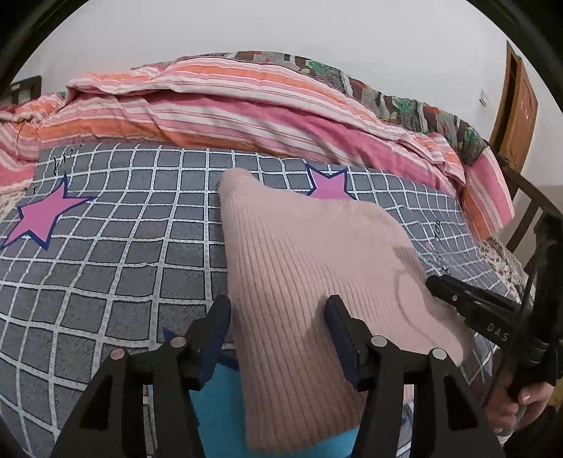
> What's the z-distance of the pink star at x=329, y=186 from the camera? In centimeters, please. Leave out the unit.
35.7
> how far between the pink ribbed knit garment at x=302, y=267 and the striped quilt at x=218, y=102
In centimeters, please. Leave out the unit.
32.8
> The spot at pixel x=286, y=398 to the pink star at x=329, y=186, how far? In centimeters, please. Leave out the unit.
33.6
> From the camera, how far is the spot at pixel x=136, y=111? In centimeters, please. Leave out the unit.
26.9
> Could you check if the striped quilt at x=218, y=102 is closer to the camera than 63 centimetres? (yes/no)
yes
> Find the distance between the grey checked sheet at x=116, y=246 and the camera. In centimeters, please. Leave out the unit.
17.2
